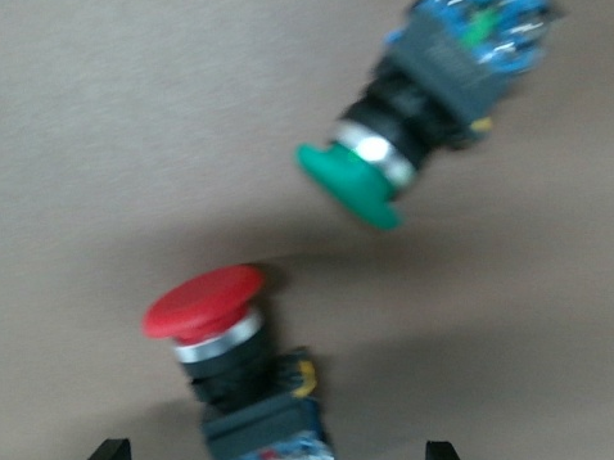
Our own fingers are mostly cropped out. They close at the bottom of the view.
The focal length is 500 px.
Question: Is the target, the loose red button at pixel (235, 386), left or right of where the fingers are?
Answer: left

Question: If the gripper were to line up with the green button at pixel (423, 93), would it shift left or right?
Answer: right

